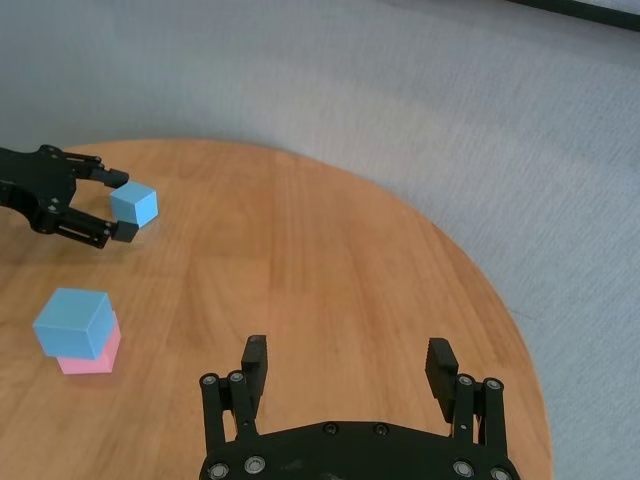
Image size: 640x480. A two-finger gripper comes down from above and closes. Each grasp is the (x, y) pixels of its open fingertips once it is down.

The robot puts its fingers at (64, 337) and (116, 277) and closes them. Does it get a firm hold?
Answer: No

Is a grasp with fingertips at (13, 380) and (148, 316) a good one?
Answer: Yes

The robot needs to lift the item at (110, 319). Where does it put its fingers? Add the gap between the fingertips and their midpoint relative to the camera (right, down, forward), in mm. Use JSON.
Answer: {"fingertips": [[32, 332], [131, 346]], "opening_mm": 63, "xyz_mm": [-152, 63, 251]}

